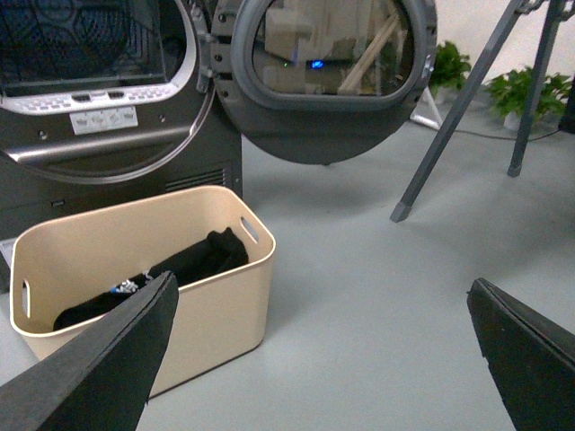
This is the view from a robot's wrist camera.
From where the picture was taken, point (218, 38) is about 0.757 m away.
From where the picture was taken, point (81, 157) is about 0.743 m away.
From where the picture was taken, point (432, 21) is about 0.857 m away.
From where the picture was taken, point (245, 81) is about 0.779 m away.
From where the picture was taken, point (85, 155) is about 0.745 m away.
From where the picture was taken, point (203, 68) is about 0.788 m away.
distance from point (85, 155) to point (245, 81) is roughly 0.373 m
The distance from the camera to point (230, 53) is 0.759 m.
